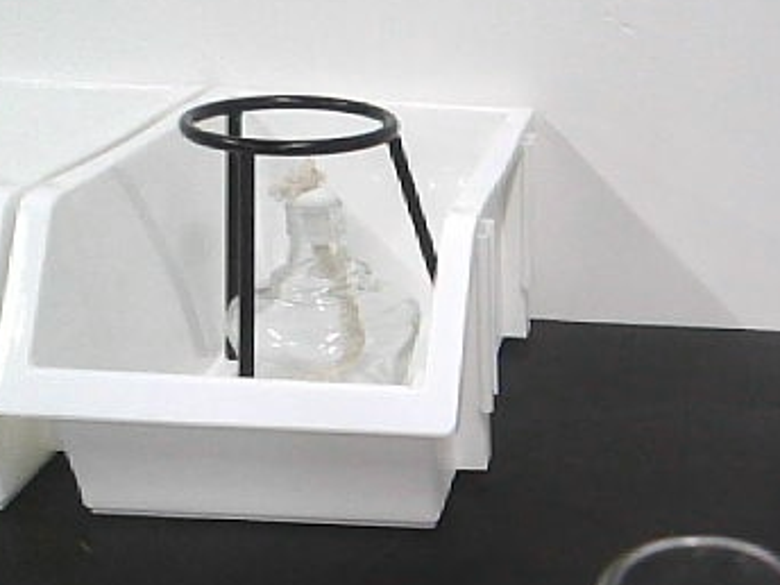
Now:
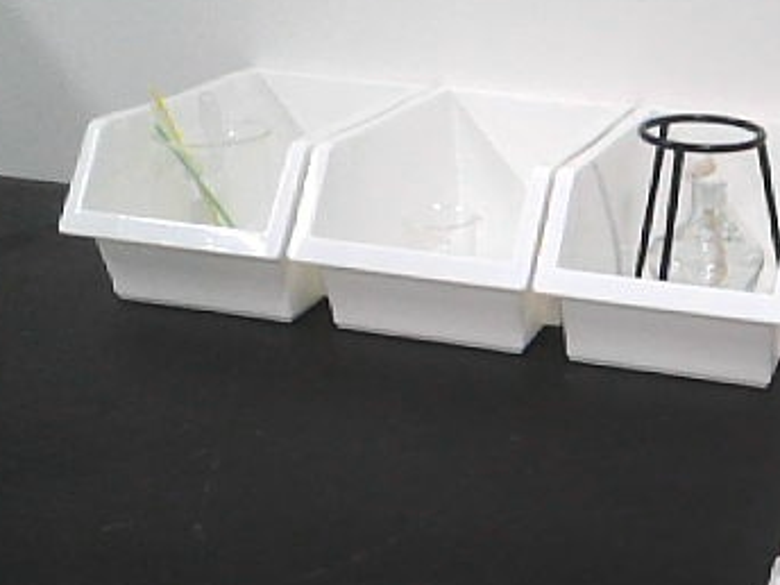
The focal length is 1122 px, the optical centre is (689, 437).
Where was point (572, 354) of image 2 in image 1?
[92, 503]
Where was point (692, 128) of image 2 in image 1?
[276, 116]
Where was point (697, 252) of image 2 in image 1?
[307, 315]
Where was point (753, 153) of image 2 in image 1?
[382, 152]
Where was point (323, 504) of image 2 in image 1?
out of view
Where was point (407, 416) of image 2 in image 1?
out of view
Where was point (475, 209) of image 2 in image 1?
out of view
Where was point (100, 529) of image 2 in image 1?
out of view
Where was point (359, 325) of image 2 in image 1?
out of view
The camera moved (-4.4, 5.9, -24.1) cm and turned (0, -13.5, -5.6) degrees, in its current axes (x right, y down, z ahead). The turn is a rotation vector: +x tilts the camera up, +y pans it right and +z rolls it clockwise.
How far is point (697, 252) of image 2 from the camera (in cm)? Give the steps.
Match in image 1: (307, 315)
Lens distortion: small
With the camera's turn undone = (307, 315) rotated by (0, 13.5, 5.6) degrees = (597, 298)
Disparity in x = 597 − 697 = -100 px
Pixels from centre = 597 − 689 = -92 px
Depth = (focal length × move right − pixels from centre × move ahead) ÷ disparity = (1122 × (-4.4) − (-92) × (-24.1)) ÷ (-100) = (-4936.8 − 2217.2) ÷ (-100) = -7154 ÷ (-100) = 71.5 cm
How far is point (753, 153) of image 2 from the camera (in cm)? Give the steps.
Match in image 1: (382, 152)
Lens distortion: small
With the camera's turn undone = (382, 152) rotated by (0, 13.5, 5.6) degrees = (681, 146)
Disparity in x = 681 − 753 = -72 px
Pixels from centre = 681 − 689 = -8 px
Depth = (focal length × move right − pixels from centre × move ahead) ÷ disparity = (1122 × (-4.4) − (-8) × (-24.1)) ÷ (-72) = (-4936.8 − 192.8) ÷ (-72) = -5129.6 ÷ (-72) = 71.2 cm
